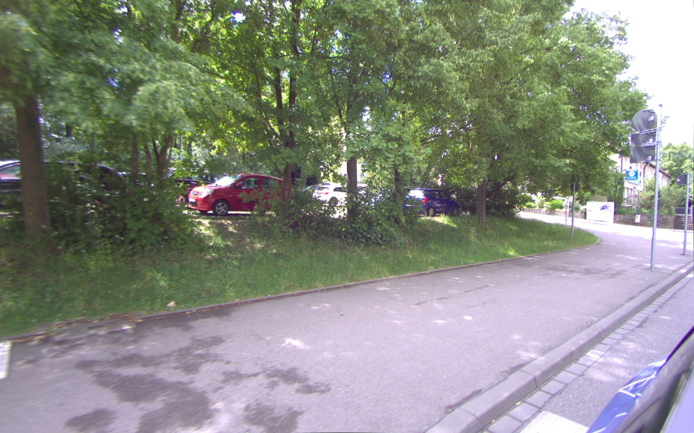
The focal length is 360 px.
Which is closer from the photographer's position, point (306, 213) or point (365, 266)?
point (365, 266)

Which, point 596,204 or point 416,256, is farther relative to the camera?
point 596,204

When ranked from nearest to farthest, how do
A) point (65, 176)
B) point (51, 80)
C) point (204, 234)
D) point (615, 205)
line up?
1. point (51, 80)
2. point (65, 176)
3. point (204, 234)
4. point (615, 205)

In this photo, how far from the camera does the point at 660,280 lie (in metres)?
7.65

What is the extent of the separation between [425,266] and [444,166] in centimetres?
1540

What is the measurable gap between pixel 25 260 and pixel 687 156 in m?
92.5

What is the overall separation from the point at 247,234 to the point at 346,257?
2.92 m

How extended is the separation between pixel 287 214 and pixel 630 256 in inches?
437

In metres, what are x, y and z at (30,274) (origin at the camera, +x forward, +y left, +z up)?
(5.58, 4.84, -0.94)

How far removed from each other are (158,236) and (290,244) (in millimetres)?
2997

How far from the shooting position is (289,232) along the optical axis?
10014 mm

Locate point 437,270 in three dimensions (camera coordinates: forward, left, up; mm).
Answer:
(7926, -2092, -1242)

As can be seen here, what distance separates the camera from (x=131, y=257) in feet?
22.3

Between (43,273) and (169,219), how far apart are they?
8.61 feet

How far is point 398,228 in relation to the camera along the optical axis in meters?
11.7

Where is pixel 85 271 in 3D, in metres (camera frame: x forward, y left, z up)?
(6.03, 4.32, -0.96)

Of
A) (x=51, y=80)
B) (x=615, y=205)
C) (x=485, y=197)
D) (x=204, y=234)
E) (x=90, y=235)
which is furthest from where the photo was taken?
(x=615, y=205)

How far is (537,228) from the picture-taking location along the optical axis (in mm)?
18758

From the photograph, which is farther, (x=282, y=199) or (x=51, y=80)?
(x=282, y=199)

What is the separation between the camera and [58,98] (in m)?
3.22

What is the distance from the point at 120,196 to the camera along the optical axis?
810cm

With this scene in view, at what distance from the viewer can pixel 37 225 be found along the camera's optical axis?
6550 millimetres

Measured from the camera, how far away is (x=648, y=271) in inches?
343
